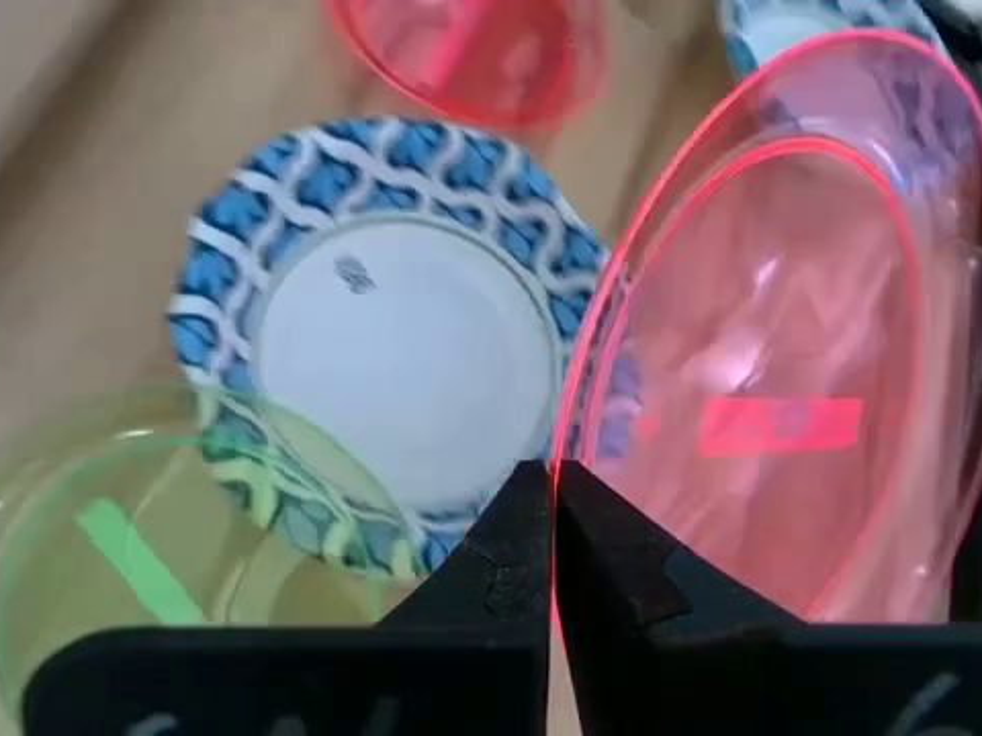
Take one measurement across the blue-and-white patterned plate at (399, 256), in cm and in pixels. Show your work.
True size ≈ 14.4 cm
Opposite edges: (301, 414), (527, 153)
Apparent size = √((527 − 301)² + (414 − 153)²) = 345 px
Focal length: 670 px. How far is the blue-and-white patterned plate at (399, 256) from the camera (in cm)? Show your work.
Distance from the camera = focal length × true size / apparent size = 670 × 14.4 / 345 = 28.0 cm
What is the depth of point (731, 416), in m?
0.137
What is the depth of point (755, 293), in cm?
13.6
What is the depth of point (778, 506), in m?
0.147
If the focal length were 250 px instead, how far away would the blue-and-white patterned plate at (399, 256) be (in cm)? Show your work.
Distance from the camera = focal length × true size / apparent size = 250 × 14.4 / 345 = 10.4 cm
